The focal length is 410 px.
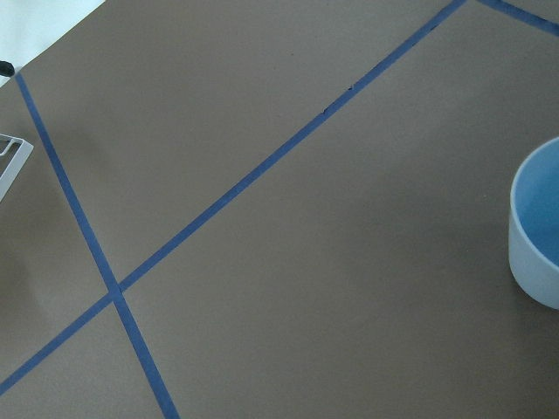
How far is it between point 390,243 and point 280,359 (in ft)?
0.361

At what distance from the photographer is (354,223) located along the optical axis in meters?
0.299

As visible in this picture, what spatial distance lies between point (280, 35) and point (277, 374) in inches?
12.53

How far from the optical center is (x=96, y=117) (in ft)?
1.490

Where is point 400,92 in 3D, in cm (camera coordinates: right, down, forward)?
(9.9, -9.8, 33.3)

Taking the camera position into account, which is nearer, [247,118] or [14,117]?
[247,118]

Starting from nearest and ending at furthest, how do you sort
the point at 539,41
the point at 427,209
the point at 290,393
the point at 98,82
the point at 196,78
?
the point at 290,393 < the point at 427,209 < the point at 539,41 < the point at 196,78 < the point at 98,82

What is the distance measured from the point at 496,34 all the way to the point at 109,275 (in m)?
0.380

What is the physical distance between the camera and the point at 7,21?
866 mm

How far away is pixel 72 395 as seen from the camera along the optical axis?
318 millimetres

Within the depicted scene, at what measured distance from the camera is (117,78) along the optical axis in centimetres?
47.1

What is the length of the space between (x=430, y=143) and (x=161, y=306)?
0.802 ft

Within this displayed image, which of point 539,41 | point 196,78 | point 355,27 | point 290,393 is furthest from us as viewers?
point 196,78

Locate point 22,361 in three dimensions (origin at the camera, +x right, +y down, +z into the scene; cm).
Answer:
(-22.2, 12.9, 34.7)

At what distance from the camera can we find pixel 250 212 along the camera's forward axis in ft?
1.094

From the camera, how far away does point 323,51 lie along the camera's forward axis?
380 mm

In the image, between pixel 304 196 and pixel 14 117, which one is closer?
pixel 304 196

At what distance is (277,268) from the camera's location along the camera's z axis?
0.305 meters

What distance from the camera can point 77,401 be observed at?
314 mm

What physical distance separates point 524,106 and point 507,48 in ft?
0.188

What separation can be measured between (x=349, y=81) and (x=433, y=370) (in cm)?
24.0

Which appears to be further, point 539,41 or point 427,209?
point 539,41

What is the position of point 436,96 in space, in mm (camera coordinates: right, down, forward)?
(123, -91, 320)
